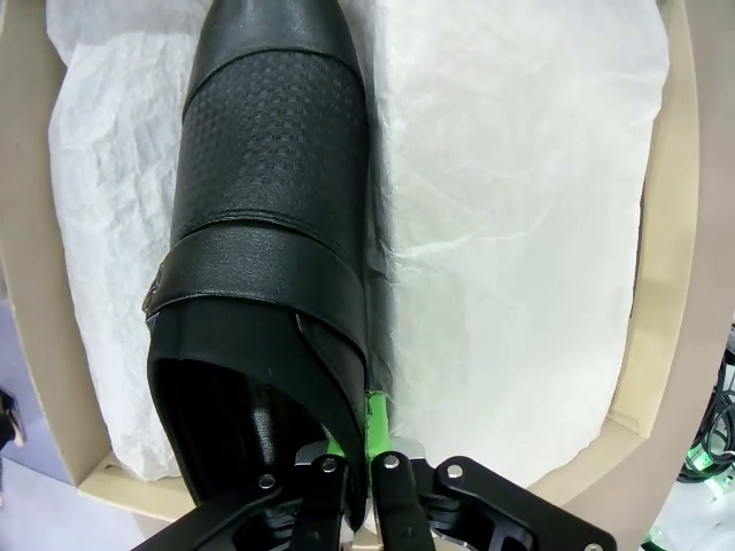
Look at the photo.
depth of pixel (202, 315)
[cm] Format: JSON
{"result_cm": 8.8}
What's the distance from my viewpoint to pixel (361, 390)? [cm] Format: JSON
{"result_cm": 10.7}
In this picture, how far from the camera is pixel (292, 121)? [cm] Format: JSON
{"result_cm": 10.6}
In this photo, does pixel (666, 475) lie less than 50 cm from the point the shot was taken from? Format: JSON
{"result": true}
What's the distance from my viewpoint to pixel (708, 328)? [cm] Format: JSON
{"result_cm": 21.5}
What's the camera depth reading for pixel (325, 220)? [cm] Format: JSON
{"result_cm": 10.7}
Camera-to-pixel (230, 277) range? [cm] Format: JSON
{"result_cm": 9.1}
